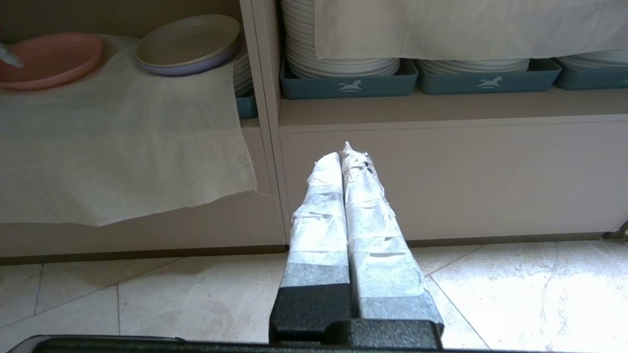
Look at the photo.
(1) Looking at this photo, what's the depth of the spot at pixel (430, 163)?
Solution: 60.5 cm
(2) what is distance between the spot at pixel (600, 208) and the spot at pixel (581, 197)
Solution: 8.2 cm
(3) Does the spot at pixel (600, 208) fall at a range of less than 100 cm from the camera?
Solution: yes
